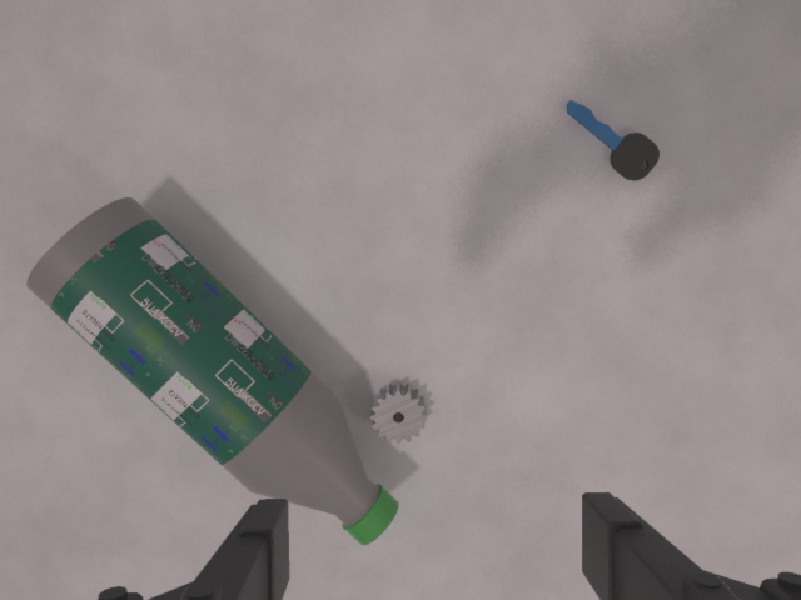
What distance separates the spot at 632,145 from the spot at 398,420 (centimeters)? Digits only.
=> 19.2
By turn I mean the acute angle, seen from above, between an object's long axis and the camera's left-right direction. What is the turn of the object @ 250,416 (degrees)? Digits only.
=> 46
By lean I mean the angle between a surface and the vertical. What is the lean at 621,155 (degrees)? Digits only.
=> 89
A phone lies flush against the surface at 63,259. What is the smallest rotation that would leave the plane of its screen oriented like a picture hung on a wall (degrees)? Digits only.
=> 84
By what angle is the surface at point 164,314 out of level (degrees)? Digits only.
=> 29
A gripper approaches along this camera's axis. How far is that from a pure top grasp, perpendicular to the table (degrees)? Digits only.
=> 13
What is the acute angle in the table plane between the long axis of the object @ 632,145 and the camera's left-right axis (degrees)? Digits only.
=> 37
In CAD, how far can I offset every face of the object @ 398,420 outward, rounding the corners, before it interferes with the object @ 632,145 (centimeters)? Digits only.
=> 16.0
